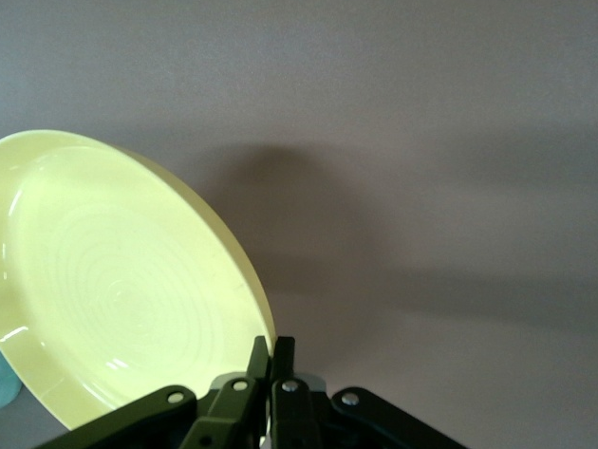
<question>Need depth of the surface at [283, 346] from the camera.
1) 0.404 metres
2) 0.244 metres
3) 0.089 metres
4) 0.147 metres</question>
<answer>4</answer>
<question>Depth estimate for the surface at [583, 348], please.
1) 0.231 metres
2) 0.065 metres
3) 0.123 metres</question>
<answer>1</answer>
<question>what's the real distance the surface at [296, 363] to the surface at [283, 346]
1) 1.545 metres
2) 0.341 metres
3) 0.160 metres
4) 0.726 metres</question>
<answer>3</answer>
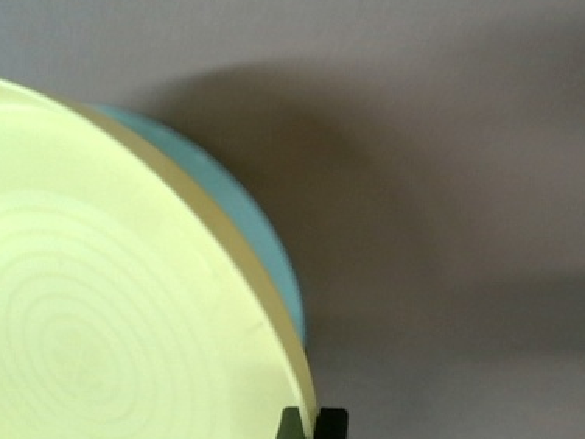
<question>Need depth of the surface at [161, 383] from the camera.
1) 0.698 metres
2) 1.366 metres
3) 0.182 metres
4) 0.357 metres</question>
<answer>3</answer>
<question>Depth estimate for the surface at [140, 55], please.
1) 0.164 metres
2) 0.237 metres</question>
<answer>2</answer>
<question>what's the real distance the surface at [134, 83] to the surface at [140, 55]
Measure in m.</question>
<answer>0.012 metres</answer>
